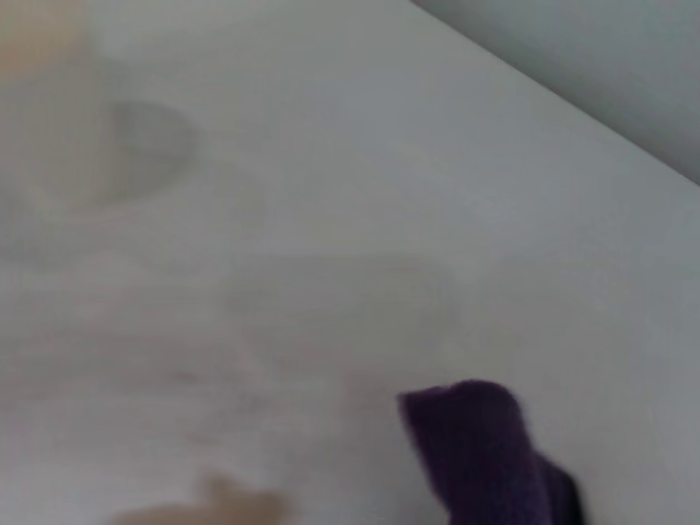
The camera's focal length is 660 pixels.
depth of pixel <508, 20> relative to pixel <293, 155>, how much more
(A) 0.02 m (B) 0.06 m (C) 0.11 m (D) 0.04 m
(B)
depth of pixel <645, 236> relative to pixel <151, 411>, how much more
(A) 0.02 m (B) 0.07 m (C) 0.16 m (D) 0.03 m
(B)
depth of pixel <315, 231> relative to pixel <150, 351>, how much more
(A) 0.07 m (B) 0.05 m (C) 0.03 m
(B)
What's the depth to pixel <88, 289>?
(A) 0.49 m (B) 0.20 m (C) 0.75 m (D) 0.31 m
(D)
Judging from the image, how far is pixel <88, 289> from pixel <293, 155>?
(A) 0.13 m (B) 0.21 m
(A)
